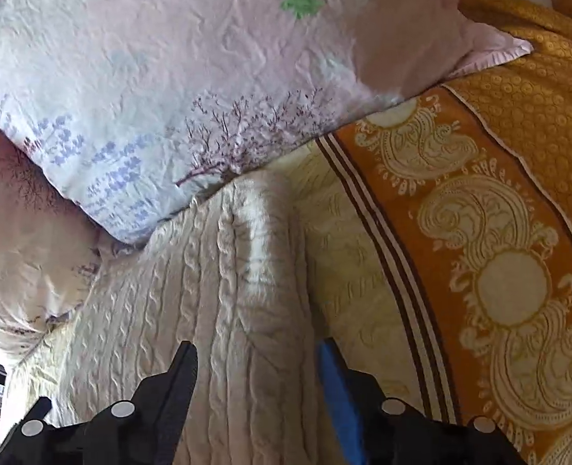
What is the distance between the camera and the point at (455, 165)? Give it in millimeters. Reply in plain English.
Relative to the camera, the point at (455, 165) sits at a depth of 172 mm.
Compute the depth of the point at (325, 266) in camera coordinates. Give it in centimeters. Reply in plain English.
From the lens, the point at (325, 266) is about 18.3 cm away.
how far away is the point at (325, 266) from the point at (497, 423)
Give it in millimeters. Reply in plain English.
The distance of the point at (497, 423) from the point at (325, 266) is about 127 mm.
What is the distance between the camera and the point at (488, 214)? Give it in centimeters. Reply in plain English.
From the lens, the point at (488, 214) is about 14.8 cm away.
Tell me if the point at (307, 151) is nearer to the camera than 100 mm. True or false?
false
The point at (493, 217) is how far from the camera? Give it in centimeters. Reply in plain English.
Looking through the camera, the point at (493, 217) is about 14.5 cm away.
